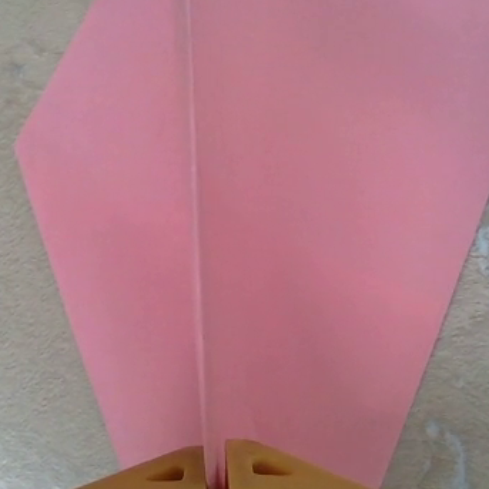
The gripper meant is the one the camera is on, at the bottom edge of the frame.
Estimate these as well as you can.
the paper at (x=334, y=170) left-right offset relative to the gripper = 0.022 m to the right
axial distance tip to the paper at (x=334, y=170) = 0.041 m
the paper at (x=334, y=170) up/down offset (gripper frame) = 0.039 m up
